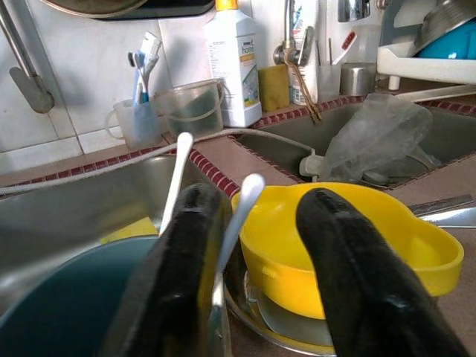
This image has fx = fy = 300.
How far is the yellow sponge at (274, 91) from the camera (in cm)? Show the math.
Actual span ≈ 9.0 cm
Edge pixels: (272, 66), (276, 108)
Apparent span = √((276 - 272)² + (108 - 66)²) = 42 px
Depth = focal length × actual span / apparent span = 300 × 9.0 / 42 = 64.3 cm
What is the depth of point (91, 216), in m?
0.522
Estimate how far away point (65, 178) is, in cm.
47.9
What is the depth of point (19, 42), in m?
0.441
